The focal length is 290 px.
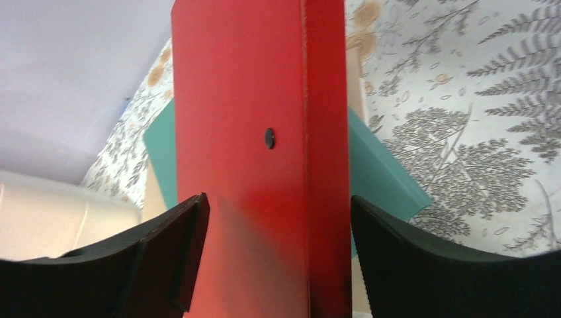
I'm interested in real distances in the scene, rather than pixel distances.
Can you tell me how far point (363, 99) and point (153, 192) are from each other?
0.297 m

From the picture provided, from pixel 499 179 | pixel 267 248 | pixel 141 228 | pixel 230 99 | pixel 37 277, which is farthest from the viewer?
pixel 499 179

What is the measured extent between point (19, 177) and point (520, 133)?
48.0 cm

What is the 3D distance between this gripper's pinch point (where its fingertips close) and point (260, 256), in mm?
35

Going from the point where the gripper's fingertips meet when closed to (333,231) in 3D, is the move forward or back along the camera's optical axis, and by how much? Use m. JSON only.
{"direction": "back", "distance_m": 0.049}

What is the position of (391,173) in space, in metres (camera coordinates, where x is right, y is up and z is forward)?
(0.083, -0.009, 0.217)

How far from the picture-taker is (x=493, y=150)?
209 millimetres

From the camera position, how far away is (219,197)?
0.162 metres

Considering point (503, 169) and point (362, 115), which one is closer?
point (503, 169)

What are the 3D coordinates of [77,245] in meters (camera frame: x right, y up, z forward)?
(-0.235, -0.096, 0.323)

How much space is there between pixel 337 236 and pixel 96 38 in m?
0.515

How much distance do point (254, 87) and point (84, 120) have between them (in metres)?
0.485

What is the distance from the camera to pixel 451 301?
6.0 centimetres

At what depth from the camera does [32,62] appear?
1.332ft

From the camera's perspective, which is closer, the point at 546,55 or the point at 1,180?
the point at 546,55

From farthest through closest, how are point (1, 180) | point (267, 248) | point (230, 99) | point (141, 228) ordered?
point (1, 180) > point (230, 99) > point (267, 248) > point (141, 228)

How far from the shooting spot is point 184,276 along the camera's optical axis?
113 mm

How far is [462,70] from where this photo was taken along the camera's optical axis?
237 mm

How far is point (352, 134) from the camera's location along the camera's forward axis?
0.786 feet

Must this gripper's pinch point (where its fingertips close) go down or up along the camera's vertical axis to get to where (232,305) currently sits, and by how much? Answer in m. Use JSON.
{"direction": "down", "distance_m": 0.058}

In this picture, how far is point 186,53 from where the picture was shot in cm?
21.8

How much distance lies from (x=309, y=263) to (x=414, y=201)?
0.449 ft

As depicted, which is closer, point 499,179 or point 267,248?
point 267,248

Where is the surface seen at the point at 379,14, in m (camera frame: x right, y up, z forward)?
(0.102, 0.154, 0.295)

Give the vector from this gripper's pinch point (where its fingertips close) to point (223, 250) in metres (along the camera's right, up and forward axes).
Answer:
(-0.030, -0.031, 0.009)

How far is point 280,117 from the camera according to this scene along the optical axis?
107 millimetres
